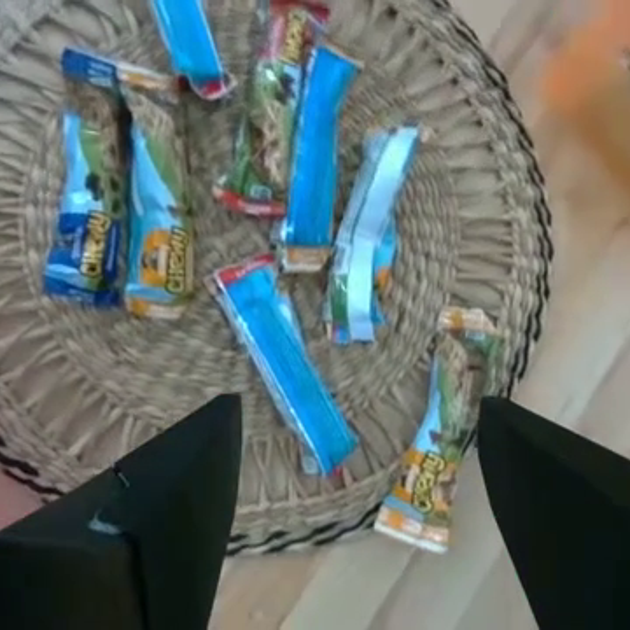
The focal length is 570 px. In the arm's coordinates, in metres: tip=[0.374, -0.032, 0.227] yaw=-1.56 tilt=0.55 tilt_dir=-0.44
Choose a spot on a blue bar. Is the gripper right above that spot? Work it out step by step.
Blue bar: pixel (289, 366)
Going straight down, the gripper lands at: (230, 409)
Offset right in the image ≈ 0.027 m
Offset up in the image ≈ 0.023 m
Image right, in the arm's axes = (cos(yaw), sin(yaw)) = (cos(-1.56), sin(-1.56)) = (0.011, -1.000)
Image up, in the arm's axes = (-sin(yaw), cos(yaw)) = (1.000, 0.011)
Move = offset right · image right + offset up · image up = 0.027 · (0.011, -1.000) + 0.023 · (1.000, 0.011) = (0.023, -0.027) m
Goal = tip + move = (0.374, -0.032) + (0.023, -0.027) = (0.397, -0.059) m
Distance to move = √(0.023² + (-0.027)²) = 0.035 m
Lined up (within 0.02 m)? 0.035 ≥ 0.02, so no
